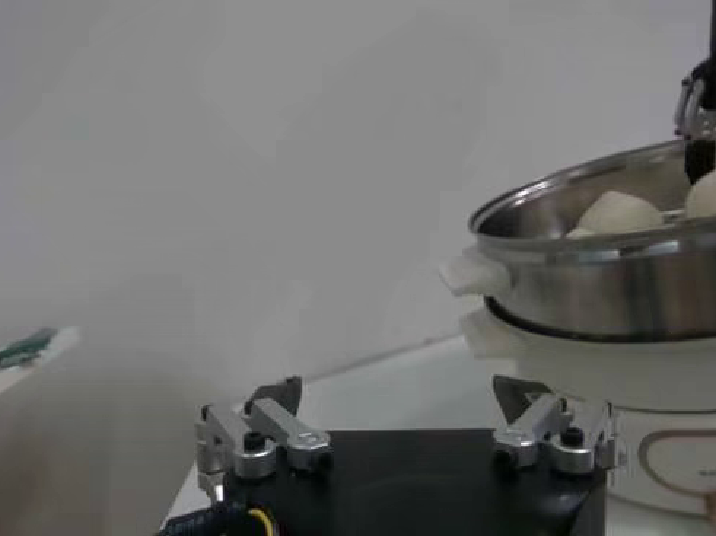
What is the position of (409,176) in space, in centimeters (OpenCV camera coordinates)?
(7.1, -12.7, 66.7)

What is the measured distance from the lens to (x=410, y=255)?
69.7cm

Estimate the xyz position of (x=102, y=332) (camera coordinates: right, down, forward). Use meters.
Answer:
(-0.369, 0.094, 0.701)

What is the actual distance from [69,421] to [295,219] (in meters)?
0.463

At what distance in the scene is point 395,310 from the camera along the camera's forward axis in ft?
2.354

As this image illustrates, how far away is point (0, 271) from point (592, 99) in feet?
2.787

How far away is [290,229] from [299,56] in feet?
0.747

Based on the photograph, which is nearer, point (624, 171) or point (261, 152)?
point (624, 171)

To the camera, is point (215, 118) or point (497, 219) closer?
point (497, 219)

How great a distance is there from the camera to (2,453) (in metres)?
0.734

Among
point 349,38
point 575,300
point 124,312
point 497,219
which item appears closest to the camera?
point 575,300

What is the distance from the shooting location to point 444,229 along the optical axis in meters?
0.688

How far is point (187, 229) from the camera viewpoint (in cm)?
67.1

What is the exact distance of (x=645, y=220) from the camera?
42.0cm

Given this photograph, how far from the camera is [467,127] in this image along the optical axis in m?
0.653

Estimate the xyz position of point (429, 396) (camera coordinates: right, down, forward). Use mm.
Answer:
(89, 159, 588)

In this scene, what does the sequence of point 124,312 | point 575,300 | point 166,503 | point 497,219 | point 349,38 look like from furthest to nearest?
point 166,503
point 124,312
point 349,38
point 497,219
point 575,300

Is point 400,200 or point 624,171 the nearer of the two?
point 624,171

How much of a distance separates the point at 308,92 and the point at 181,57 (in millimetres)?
165

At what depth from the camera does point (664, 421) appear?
305 mm

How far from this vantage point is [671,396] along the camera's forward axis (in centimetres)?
29.8

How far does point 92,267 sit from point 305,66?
0.403 metres

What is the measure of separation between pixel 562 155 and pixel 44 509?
0.955 metres
